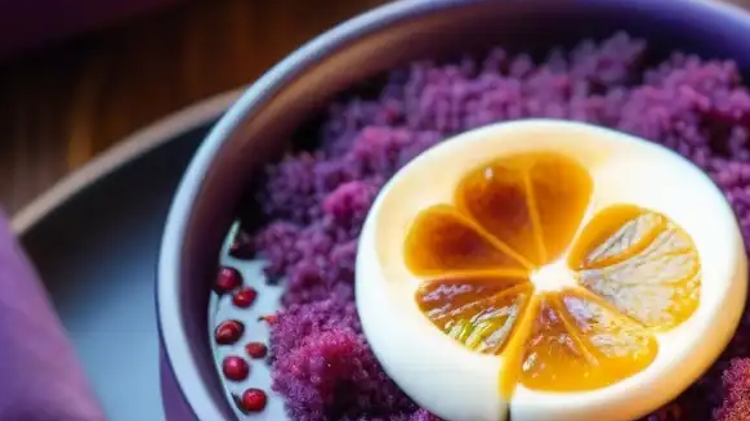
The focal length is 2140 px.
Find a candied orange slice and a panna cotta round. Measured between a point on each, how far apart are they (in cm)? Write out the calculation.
Candied orange slice: pixel (552, 274), depth: about 35.7 cm
Panna cotta round: pixel (548, 277), depth: about 35.6 cm
Difference in the image plane: about 0.1 cm
Depth difference = 35.7 - 35.6 = 0.1 cm
Total distance = sqrt(difference in the image plane^2 + depth difference^2) = sqrt(0.1^2 + 0.1^2) = 0.1 cm
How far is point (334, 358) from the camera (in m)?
0.343
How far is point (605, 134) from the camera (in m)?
0.370
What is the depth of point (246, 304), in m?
0.367
